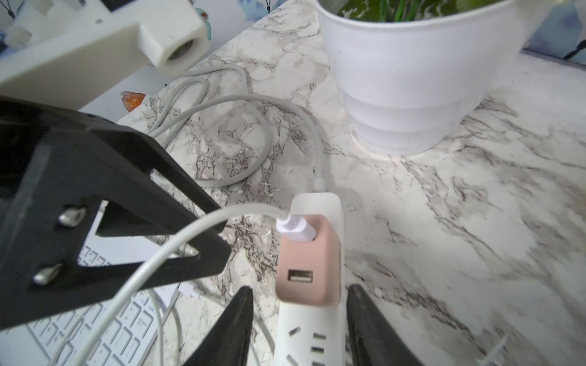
the white power strip at [313, 332] L/R of the fingertips:
Right
the white flower pot at [412, 79] L/R of the fingertips:
Right
the white power strip at [313, 332] along-axis offset from the fingertips:
0.9 centimeters
